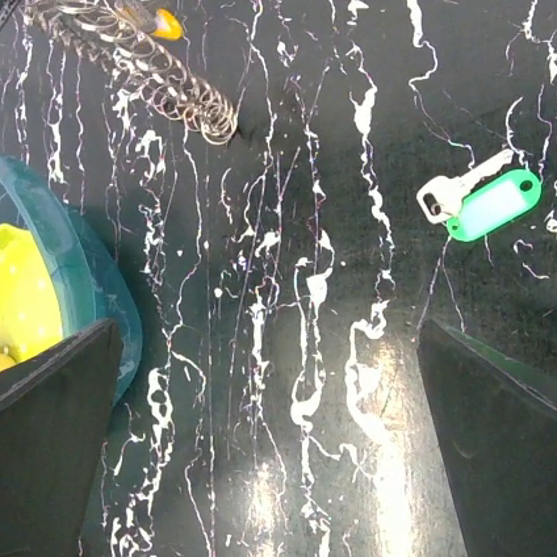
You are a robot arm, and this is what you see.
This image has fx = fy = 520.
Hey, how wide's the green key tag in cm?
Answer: 2.2 cm or so.
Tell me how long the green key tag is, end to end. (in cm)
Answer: Looks like 4.9 cm.
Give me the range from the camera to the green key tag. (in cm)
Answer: Around 25.5 cm.
